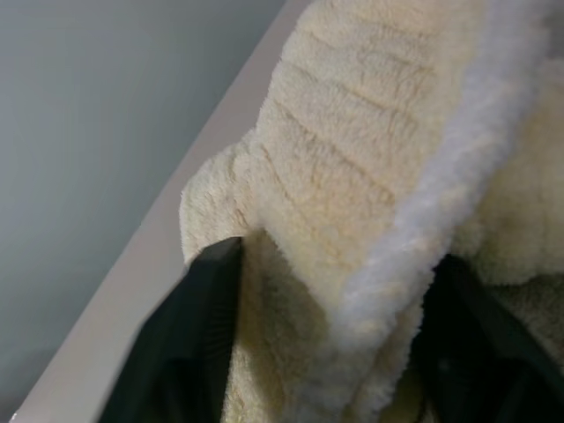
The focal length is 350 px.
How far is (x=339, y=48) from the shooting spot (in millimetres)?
94

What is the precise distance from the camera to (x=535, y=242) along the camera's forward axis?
72 mm

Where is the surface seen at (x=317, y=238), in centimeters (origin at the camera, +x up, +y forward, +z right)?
(-0.6, 7.4, 0.8)

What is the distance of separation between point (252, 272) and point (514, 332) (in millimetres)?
59

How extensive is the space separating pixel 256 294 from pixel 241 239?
0.66 inches

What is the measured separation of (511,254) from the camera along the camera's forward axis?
2.93 inches

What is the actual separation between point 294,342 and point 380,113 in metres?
0.053

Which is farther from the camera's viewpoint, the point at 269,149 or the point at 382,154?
the point at 269,149

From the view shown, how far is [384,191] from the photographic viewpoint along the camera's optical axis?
0.216 feet

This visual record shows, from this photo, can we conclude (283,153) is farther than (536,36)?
Yes

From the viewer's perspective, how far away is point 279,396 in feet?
0.254

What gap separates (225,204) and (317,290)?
2.28 inches

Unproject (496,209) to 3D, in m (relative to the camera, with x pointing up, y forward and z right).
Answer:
(0.001, 0.072, 0.046)

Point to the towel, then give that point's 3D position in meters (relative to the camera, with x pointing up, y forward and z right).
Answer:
(370,159), at (0.011, 0.071, 0.019)

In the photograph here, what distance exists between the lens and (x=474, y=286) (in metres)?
0.066

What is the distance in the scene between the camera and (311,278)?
0.073m

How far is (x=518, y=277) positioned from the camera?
76 mm

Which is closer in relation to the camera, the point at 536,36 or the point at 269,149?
the point at 536,36
